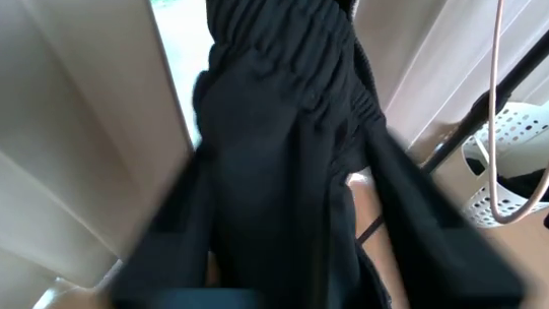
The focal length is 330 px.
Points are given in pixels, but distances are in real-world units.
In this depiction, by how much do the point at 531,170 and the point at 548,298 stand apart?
44.3cm

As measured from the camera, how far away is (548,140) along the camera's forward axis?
1.186 meters

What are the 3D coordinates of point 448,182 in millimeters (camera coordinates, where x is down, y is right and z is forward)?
(101, 629, 1204)

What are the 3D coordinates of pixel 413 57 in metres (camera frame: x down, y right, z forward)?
(-0.196, 0.279, 0.660)

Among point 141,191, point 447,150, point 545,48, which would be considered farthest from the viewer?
point 141,191

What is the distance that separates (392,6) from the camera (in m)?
0.561

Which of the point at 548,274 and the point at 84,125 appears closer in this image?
the point at 84,125

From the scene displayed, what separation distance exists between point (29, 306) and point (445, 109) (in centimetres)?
143.8

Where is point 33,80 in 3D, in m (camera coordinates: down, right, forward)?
(-0.093, -0.305, 0.410)

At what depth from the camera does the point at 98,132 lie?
1.796ft

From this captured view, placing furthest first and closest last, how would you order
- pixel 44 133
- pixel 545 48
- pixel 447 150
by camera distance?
pixel 447 150, pixel 44 133, pixel 545 48

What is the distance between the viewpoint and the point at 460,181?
1143mm

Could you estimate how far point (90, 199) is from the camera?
25.58 inches

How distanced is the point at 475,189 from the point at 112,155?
1.068 metres

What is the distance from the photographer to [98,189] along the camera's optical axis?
648mm

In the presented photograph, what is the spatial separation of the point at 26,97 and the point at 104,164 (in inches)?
8.38

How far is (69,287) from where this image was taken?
42.51 inches

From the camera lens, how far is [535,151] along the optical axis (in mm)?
1232

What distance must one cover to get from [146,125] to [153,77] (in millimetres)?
119

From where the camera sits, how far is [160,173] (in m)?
0.722

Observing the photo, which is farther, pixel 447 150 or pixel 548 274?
pixel 548 274

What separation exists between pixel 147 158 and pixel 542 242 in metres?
1.395

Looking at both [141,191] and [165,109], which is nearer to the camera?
[165,109]
